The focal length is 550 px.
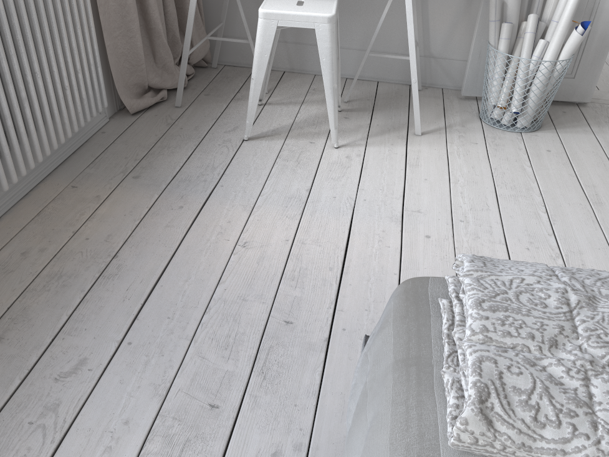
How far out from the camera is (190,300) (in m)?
1.55

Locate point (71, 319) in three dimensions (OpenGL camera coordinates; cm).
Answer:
(-62, -24, -147)

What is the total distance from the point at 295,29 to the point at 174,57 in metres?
0.67

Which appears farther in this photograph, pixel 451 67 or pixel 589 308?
pixel 451 67

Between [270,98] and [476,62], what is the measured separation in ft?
3.41

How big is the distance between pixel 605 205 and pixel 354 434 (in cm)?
176

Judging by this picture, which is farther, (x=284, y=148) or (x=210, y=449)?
(x=284, y=148)

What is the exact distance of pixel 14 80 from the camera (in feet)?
5.54

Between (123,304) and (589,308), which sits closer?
(589,308)

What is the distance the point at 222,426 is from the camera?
1.23m

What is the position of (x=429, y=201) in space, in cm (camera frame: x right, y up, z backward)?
(46, 10, -204)

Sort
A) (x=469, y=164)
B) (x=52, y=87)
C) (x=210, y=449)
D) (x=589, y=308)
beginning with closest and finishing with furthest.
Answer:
(x=589, y=308) → (x=210, y=449) → (x=52, y=87) → (x=469, y=164)

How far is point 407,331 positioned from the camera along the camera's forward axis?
769 mm

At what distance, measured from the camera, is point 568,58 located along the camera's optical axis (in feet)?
7.95

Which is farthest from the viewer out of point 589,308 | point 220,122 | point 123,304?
point 220,122

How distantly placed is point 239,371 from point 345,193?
2.97 ft

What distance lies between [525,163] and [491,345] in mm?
1846

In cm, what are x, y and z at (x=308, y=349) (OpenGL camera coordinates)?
(1, -31, -142)

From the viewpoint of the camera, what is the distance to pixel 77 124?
2.08m

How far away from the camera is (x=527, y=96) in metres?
2.54

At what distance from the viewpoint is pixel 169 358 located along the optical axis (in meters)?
1.38

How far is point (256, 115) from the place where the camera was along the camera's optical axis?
2596mm

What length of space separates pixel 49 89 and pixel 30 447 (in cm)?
119
